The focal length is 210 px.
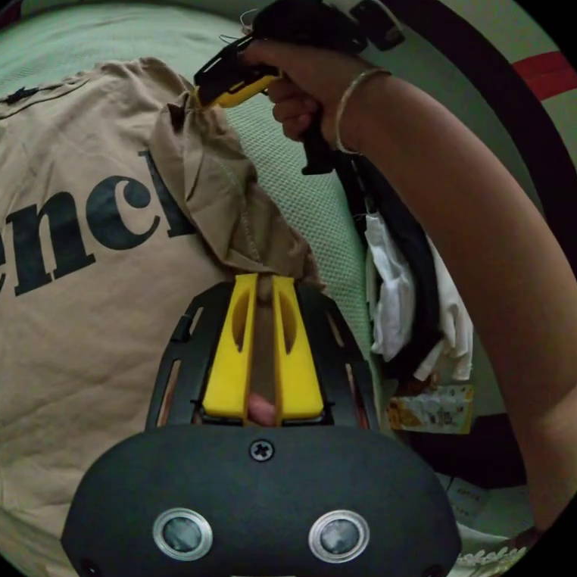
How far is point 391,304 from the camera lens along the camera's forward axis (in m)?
0.281

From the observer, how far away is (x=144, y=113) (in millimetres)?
160

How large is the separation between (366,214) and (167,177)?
0.937ft

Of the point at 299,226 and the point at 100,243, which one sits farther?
the point at 299,226

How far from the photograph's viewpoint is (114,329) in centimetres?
12.4

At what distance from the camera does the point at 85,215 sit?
0.118 metres

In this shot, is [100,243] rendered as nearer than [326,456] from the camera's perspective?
No

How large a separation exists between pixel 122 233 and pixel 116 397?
0.132 m

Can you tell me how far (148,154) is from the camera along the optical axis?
0.161 metres

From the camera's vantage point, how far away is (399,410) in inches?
55.38

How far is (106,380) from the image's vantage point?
111mm

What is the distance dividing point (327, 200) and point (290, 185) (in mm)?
76

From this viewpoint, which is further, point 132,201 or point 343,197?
point 343,197

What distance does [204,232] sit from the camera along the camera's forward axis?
17.6 cm

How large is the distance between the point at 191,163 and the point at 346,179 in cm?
29.7

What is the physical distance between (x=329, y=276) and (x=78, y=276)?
27.3 cm

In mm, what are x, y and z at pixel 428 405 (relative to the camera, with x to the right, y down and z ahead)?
(1030, 831, 1218)

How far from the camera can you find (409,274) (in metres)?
0.265

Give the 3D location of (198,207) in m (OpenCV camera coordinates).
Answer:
(-0.080, -0.075, 0.174)

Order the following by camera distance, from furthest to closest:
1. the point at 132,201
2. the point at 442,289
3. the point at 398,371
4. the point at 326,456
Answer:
1. the point at 398,371
2. the point at 442,289
3. the point at 132,201
4. the point at 326,456

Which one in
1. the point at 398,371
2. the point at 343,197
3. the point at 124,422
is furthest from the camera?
the point at 343,197

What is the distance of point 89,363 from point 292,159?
36.5cm

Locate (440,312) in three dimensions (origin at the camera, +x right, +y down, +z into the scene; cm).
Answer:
(20.7, 3.2, 24.8)
